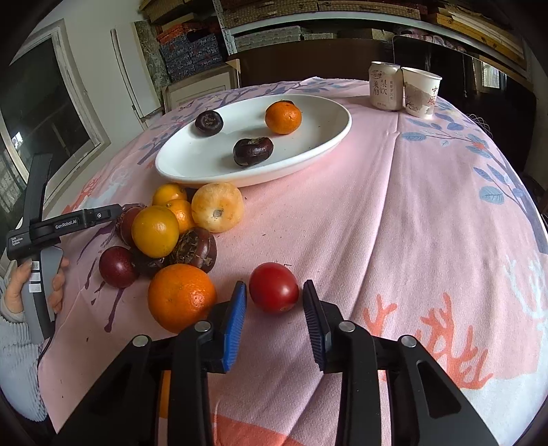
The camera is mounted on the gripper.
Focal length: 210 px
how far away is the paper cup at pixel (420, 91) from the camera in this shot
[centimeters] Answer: 21.8 cm.
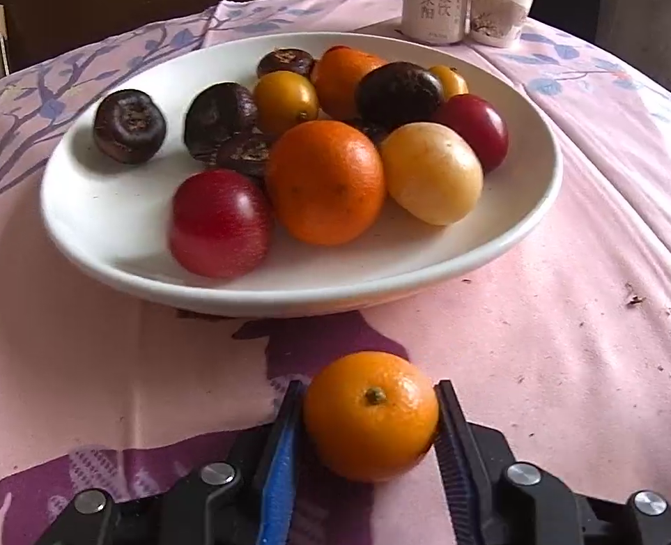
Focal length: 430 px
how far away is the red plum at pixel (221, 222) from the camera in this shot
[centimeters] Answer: 13.5 cm.
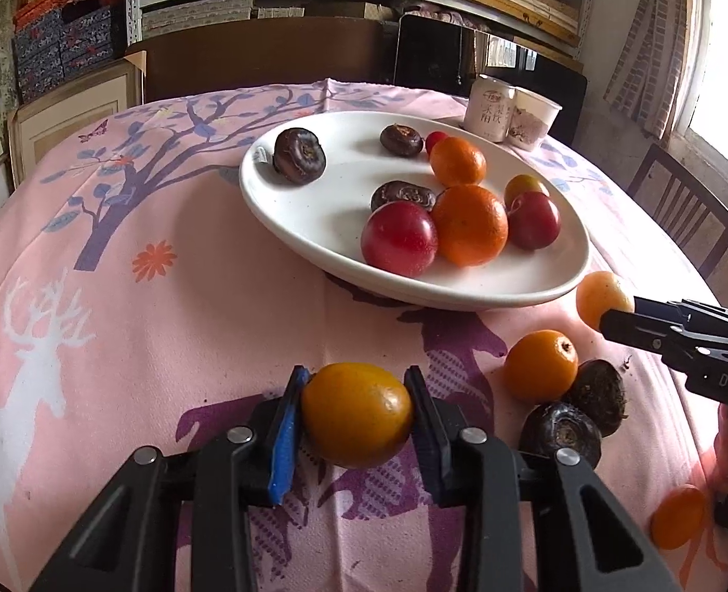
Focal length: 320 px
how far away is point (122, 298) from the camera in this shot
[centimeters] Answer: 14.5 cm.
